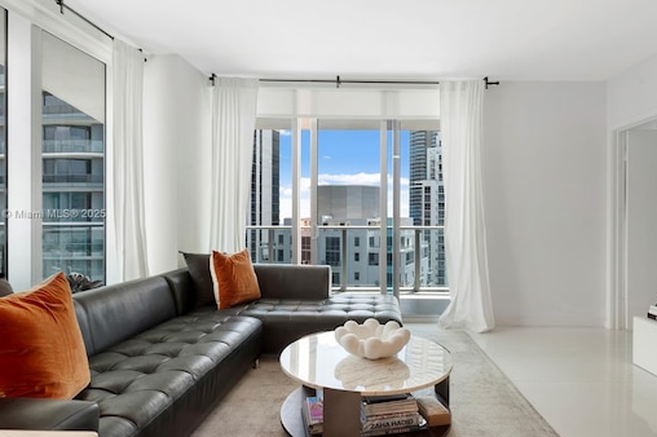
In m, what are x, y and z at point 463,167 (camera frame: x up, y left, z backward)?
(0.54, -1.42, -4.50)

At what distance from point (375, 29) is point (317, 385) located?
2659 millimetres

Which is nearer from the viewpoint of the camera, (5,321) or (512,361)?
(5,321)

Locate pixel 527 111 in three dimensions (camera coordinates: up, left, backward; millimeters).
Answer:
(1152, -2145, -4582)

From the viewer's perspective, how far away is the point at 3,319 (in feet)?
5.43

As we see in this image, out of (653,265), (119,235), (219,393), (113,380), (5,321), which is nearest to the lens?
(5,321)

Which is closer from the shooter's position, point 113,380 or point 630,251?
point 113,380

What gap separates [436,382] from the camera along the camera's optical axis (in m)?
2.01

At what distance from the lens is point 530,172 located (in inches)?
180

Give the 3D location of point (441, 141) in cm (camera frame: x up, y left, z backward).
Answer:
(82, -121, -459)

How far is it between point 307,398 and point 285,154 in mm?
3121

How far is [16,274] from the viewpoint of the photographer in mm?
2943

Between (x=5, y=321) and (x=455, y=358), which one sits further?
(x=455, y=358)

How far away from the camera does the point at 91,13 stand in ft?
10.7

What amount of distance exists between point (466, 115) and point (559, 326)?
2.45 metres

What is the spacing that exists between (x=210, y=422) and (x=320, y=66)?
3230 millimetres

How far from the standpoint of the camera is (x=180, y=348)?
8.34ft

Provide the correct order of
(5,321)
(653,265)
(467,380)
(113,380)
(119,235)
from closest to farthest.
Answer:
(5,321), (113,380), (467,380), (119,235), (653,265)

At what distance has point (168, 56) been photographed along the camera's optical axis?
4122 millimetres

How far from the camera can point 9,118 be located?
291cm

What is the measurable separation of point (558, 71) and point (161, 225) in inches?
163

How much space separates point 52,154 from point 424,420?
306cm

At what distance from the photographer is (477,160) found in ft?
14.6
